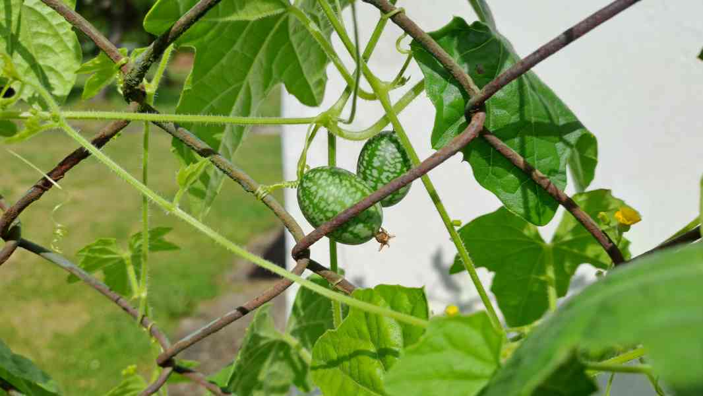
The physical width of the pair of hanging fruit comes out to 2.9 cm.
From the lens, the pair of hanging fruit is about 24.9 cm away.
